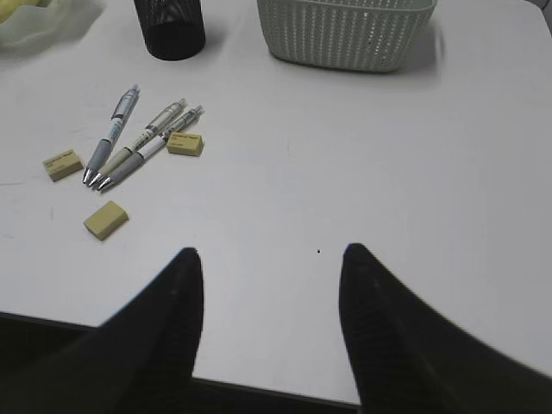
narrower than 60 mm, the eraser @ x=108, y=219? yes
In this picture, how far from the camera is the pen holder @ x=171, y=23? 488 mm
Quick one: depth of the eraser @ x=108, y=219? 372 mm
